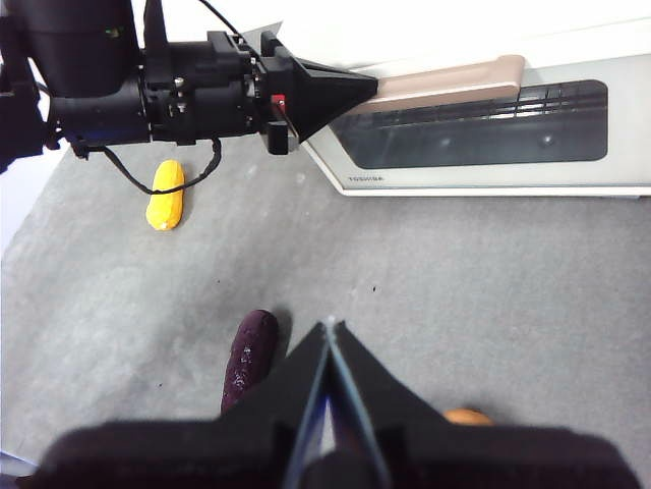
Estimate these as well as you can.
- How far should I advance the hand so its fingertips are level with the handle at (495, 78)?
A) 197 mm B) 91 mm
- A
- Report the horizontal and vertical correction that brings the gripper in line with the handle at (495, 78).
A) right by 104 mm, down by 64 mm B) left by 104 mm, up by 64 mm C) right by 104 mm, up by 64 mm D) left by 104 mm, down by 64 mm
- C
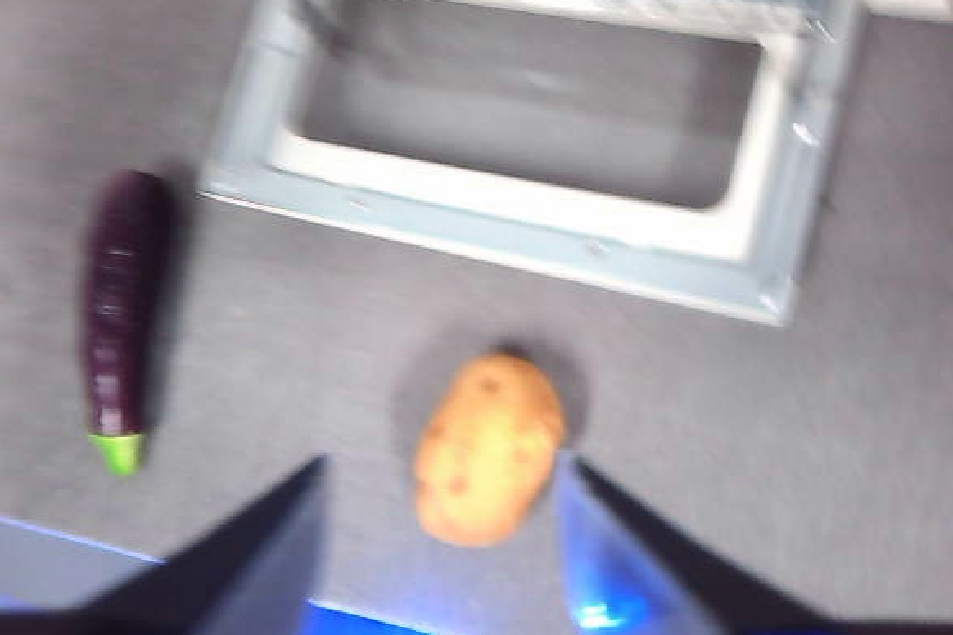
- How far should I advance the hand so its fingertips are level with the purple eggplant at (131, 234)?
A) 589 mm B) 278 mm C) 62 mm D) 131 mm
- B
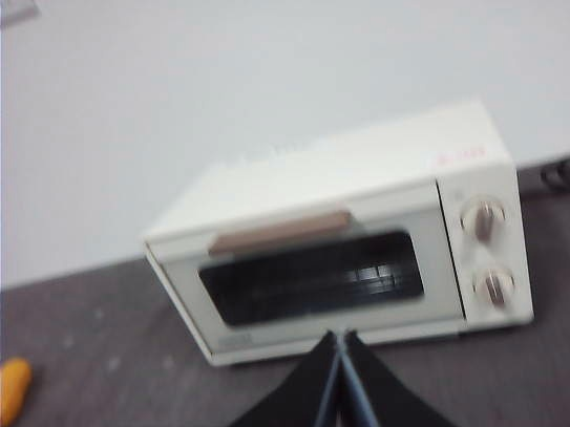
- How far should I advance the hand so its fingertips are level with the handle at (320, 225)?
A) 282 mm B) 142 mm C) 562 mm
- A
